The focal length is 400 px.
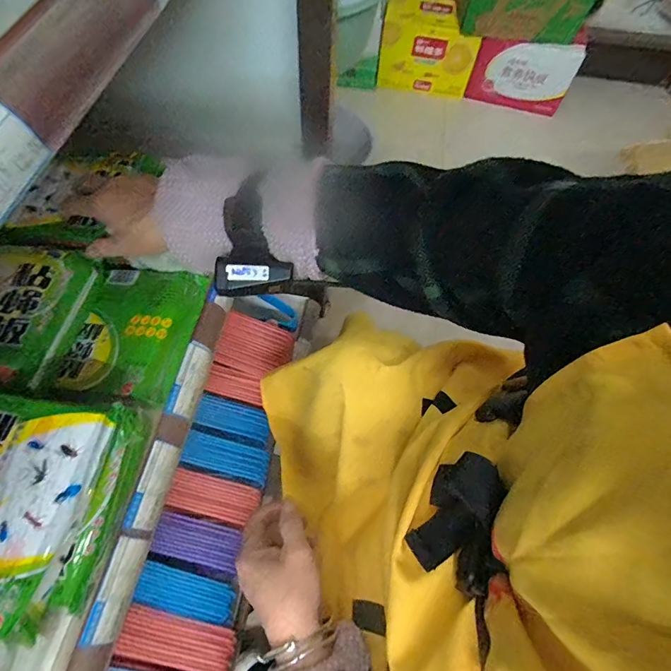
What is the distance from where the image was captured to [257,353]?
2.279ft

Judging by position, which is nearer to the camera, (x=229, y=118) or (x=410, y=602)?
(x=410, y=602)

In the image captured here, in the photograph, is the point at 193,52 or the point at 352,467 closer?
the point at 352,467

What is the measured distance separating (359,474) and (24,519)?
31.0 cm

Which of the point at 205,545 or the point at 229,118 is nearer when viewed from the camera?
the point at 205,545

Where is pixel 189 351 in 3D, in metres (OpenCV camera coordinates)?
(-0.160, 0.017, 0.439)

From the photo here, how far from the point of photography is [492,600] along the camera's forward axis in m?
0.211

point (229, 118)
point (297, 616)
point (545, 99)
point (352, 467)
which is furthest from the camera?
point (545, 99)

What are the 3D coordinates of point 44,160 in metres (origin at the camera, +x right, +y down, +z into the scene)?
(-0.140, -0.084, 0.192)

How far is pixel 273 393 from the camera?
1.831 feet

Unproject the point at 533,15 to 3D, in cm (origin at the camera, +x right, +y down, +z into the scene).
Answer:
(72.9, -117.7, 146.9)

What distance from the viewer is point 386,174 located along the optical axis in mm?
310

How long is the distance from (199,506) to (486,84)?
1683 mm

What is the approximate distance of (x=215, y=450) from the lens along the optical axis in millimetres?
612

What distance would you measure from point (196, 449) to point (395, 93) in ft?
5.104

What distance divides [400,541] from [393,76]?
1.676 metres

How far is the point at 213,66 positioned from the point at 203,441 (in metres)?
0.555

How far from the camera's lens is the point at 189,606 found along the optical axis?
527 millimetres

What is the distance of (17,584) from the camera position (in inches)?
9.80

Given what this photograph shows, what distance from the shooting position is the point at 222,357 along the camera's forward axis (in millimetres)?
665

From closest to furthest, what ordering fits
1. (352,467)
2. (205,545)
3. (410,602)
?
(410,602) < (352,467) < (205,545)

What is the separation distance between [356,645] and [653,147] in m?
1.056

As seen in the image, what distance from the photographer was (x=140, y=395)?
1.201 feet
